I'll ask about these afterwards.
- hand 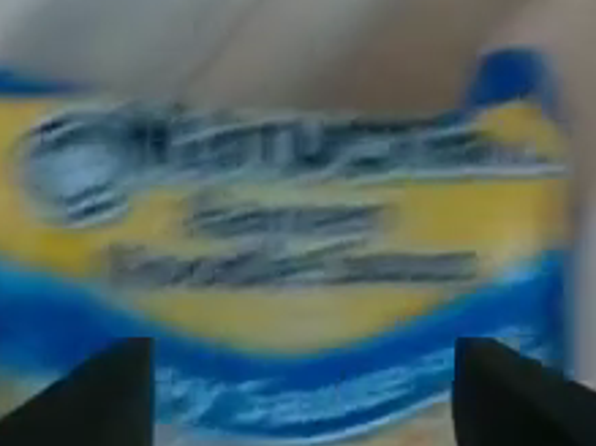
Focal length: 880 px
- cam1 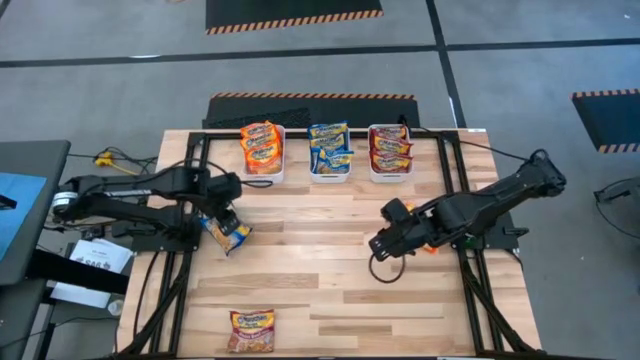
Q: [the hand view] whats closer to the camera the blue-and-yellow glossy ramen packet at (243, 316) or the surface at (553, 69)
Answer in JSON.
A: {"result": "blue-and-yellow glossy ramen packet at (243, 316)"}
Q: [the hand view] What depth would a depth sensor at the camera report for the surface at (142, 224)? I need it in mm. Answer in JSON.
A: {"result_mm": 157}
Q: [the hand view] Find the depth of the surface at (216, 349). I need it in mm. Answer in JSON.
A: {"result_mm": 161}
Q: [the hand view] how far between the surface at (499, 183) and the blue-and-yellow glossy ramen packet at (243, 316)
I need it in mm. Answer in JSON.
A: {"result_mm": 55}
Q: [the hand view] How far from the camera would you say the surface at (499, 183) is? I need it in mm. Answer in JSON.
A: {"result_mm": 170}
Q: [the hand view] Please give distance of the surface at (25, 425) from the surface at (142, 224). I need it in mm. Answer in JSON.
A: {"result_mm": 81}
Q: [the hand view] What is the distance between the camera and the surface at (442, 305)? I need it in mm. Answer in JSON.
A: {"result_mm": 170}
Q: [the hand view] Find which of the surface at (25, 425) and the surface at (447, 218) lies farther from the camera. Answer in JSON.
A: {"result": "surface at (447, 218)"}
